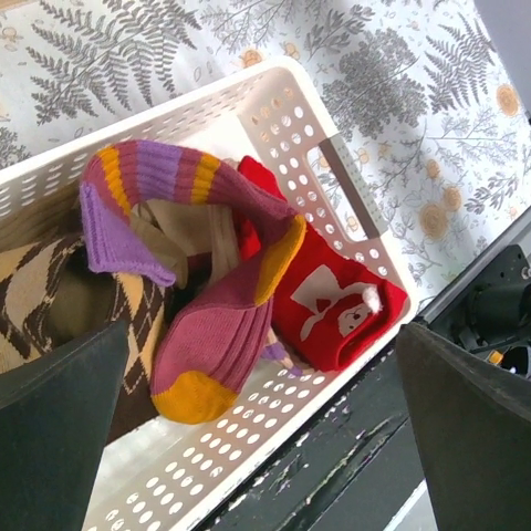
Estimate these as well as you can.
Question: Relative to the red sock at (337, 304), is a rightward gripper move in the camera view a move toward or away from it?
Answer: toward

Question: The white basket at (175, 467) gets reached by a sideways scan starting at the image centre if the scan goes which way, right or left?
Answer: left

